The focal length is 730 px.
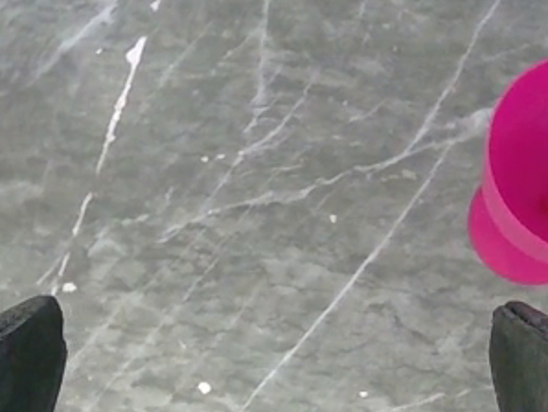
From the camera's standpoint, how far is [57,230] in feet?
1.59

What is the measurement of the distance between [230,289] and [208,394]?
0.215 feet

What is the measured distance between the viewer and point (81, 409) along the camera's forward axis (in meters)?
0.46

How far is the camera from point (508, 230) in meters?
0.30

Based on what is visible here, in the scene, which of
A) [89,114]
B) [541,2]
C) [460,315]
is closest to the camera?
[460,315]

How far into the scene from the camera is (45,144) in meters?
0.50

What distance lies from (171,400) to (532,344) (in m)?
0.36

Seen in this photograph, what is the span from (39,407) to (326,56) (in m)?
0.37

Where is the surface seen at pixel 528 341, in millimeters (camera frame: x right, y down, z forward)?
(45, 24, 124)

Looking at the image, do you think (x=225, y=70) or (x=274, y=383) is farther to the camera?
(x=225, y=70)

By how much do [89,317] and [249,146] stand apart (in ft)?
0.49

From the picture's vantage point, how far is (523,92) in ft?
0.94

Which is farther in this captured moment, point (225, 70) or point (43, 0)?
point (43, 0)

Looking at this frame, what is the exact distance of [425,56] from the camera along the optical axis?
0.46 m

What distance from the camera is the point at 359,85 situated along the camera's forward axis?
0.46 metres

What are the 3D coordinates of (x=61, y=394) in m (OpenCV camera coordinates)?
(-0.135, 0.120, 0.462)

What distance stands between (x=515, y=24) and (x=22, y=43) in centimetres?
33.5

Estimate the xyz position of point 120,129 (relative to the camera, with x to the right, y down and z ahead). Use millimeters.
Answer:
(-102, -51, 490)

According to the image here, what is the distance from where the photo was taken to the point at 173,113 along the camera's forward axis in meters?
0.49

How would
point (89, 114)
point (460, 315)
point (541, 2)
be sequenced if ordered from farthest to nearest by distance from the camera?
point (89, 114)
point (541, 2)
point (460, 315)

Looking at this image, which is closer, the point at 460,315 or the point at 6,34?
the point at 460,315

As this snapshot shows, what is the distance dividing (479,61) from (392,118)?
2.56 inches

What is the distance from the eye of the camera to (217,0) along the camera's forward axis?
0.49 m
